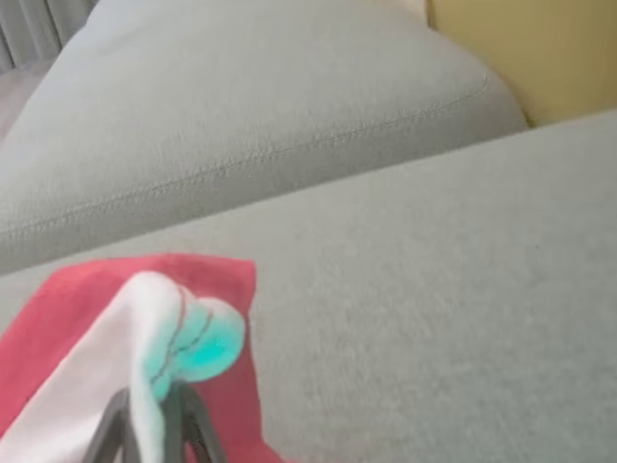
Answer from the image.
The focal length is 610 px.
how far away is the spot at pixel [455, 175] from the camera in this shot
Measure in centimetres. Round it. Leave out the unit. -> 36
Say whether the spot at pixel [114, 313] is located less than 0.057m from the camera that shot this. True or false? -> False
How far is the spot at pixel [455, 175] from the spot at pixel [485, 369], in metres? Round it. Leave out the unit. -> 0.17
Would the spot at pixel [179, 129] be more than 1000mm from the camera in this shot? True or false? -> False
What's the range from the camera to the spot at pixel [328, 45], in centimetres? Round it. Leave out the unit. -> 71
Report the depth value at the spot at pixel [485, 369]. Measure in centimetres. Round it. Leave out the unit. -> 21
